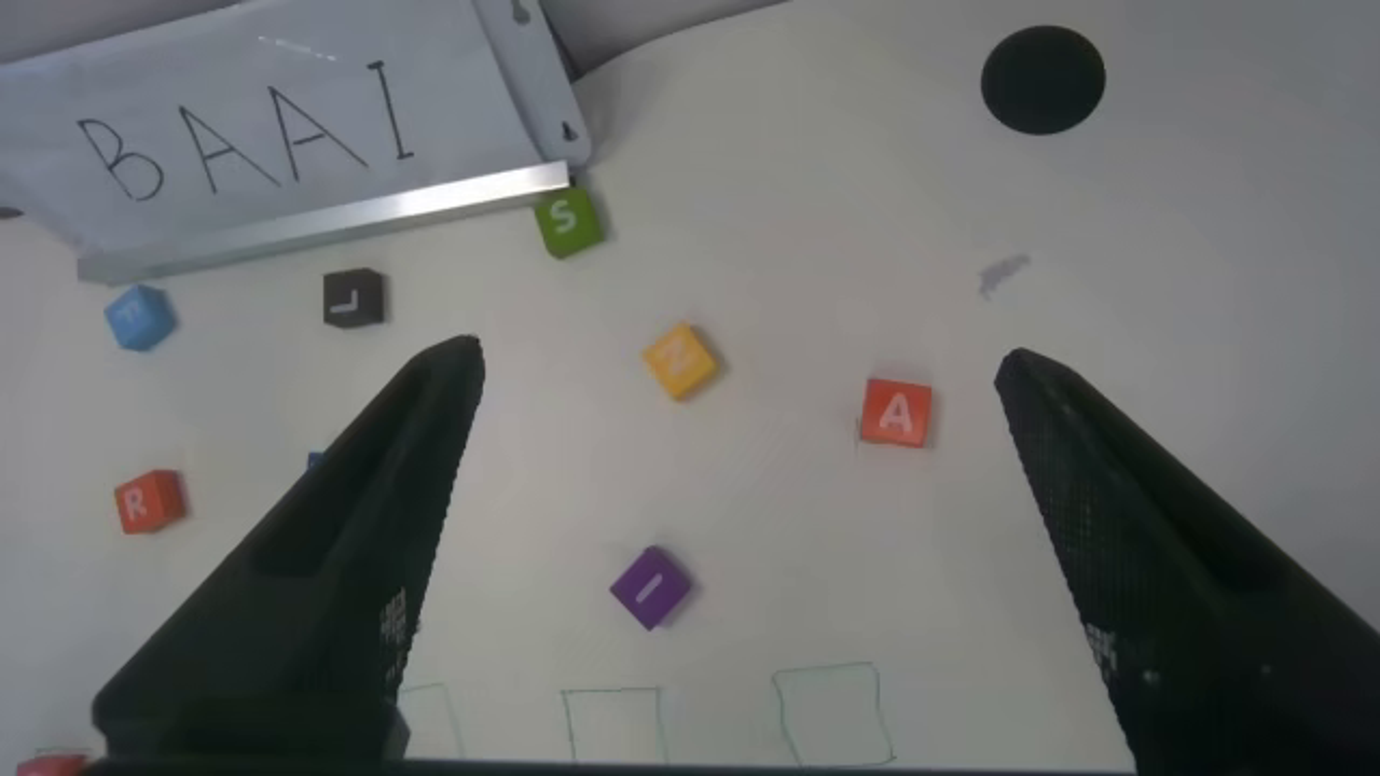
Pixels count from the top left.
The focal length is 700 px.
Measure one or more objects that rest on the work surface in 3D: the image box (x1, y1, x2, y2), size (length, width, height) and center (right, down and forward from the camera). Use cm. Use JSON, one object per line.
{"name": "green letter cube", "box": [535, 188, 604, 259], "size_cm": [3.3, 3.1, 1.8], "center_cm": [-6.5, -9.0, 38.7]}
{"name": "black letter cube", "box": [323, 269, 384, 328], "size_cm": [3.0, 3.0, 1.8], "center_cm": [-19.3, -5.0, 40.6]}
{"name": "red letter cube", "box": [114, 470, 185, 535], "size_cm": [3.4, 3.2, 1.7], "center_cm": [-32.3, 7.0, 41.5]}

